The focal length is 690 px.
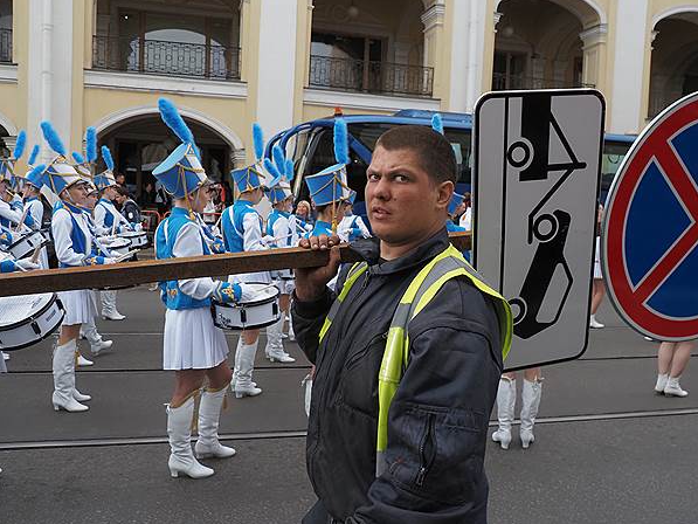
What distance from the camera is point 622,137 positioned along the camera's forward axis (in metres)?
17.7

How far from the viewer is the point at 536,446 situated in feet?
16.7

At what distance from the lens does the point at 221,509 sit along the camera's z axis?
4.00 meters

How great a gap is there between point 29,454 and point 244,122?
13666 millimetres

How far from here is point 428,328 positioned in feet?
4.89

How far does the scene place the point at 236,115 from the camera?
17499 mm

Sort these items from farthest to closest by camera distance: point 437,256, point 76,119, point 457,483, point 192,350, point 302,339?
1. point 76,119
2. point 192,350
3. point 302,339
4. point 437,256
5. point 457,483

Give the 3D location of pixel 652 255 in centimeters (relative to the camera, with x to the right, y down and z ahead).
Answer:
(89, -2, 203)

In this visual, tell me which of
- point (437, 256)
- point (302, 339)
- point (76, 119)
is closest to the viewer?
point (437, 256)

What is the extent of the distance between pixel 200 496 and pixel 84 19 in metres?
14.9

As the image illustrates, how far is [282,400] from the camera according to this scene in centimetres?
625

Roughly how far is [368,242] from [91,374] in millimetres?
5787

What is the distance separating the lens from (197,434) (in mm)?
5315

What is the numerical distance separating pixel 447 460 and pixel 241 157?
16.8m

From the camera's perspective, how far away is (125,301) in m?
11.8

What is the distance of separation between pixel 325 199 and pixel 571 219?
5852mm

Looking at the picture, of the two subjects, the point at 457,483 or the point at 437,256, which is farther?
the point at 437,256

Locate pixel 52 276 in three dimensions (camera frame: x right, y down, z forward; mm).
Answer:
(-851, 42, 1970)

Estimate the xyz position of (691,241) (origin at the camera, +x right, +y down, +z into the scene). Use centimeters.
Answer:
(104, -6, 209)

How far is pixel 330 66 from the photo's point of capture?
2133 centimetres

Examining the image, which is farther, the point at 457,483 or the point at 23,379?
the point at 23,379

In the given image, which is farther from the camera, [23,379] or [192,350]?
[23,379]

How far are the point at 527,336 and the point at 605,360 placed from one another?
6.50 meters
